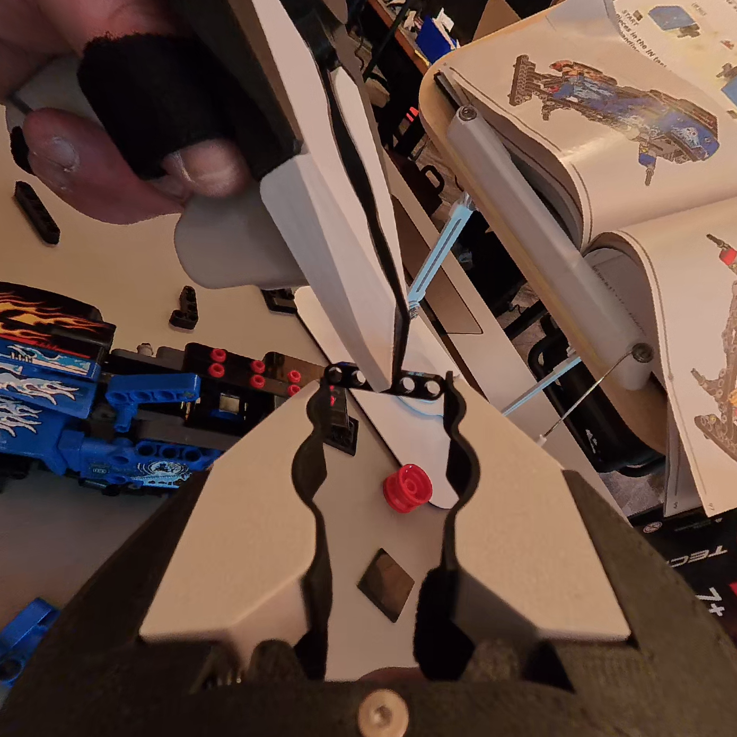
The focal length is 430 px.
Query: Which one's further back, the instruction booklet at (x=650, y=188) or the beam at (x=415, y=385)?
[a] the instruction booklet
[b] the beam
Result: [a] the instruction booklet
Query: Quick check: how far is the instruction booklet at (x=650, y=188) from the beam at (x=415, y=385)?
[a] 10 centimetres
[b] 21 centimetres
Result: [b] 21 centimetres
Query: What's the z-distance of the surface at (x=224, y=430) from the camera?
[a] 6 centimetres
[b] 3 centimetres
[c] 19 centimetres
[d] 10 centimetres
Result: [c] 19 centimetres
